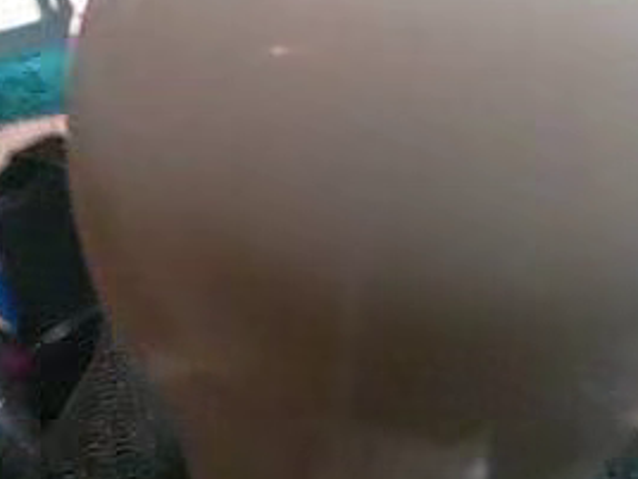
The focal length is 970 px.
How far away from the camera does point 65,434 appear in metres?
0.067

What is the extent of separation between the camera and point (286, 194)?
0.056m

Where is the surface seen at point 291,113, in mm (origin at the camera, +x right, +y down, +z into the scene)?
(-2, -7, 55)

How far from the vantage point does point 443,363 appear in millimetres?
58

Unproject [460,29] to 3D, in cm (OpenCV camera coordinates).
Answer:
(0.8, -1.1, 5.3)

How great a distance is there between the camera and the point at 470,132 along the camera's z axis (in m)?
0.054

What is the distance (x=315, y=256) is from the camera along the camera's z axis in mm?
56

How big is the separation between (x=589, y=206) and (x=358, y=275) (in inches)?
0.53

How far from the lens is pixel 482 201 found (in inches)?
2.15

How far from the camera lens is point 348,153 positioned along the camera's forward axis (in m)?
0.055

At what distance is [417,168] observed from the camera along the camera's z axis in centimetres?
5.4

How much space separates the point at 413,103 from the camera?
5.4 centimetres

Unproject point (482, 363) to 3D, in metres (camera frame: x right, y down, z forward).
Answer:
(0.009, 0.007, 0.058)
